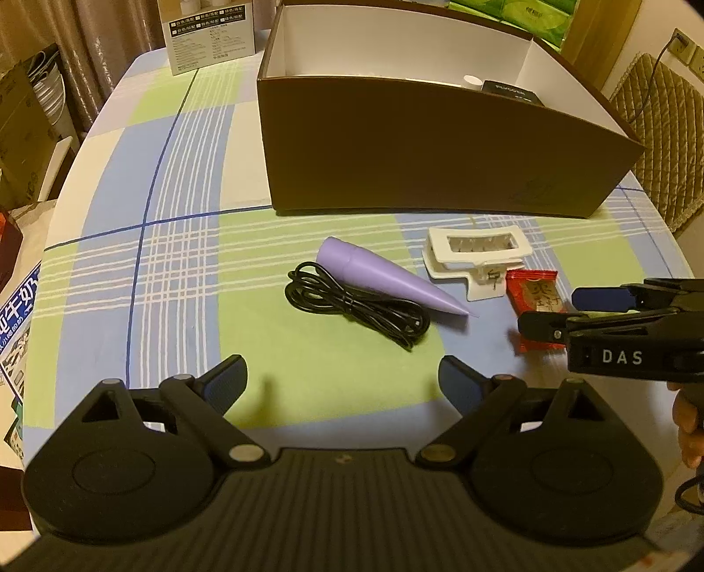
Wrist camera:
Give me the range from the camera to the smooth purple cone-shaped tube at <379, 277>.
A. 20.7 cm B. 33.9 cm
A.
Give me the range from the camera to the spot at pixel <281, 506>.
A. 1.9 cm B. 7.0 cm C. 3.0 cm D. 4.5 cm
D.
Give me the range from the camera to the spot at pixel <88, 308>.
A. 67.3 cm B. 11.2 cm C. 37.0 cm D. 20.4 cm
D.
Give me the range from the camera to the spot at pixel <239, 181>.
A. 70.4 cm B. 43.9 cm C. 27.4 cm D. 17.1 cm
C.
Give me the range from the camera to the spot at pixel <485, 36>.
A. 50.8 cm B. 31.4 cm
B.
